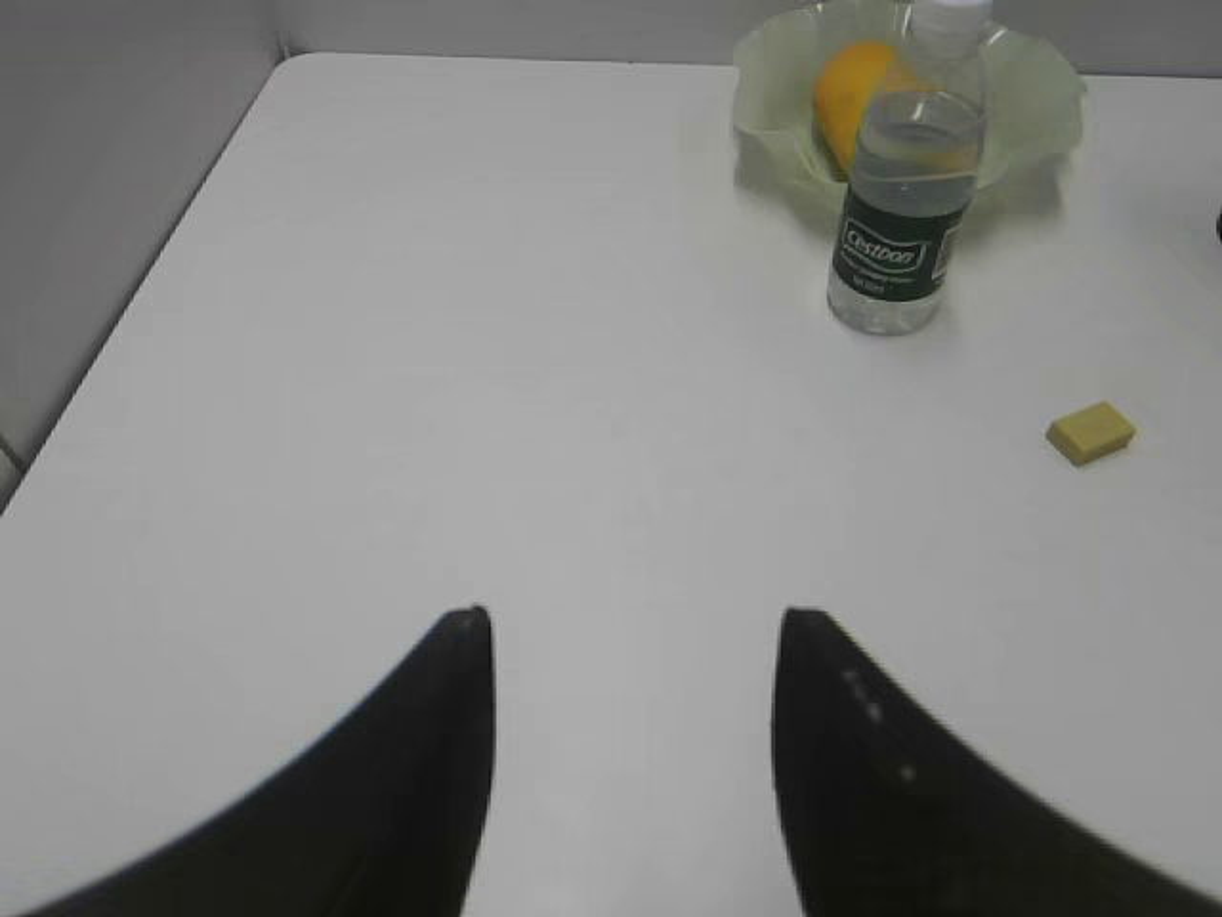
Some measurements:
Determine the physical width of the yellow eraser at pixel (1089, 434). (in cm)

2.3

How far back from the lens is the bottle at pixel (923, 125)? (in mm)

417

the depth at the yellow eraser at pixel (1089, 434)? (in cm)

43.4

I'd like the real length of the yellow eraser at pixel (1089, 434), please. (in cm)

3.4

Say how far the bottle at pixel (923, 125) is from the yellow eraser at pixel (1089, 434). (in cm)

16.0

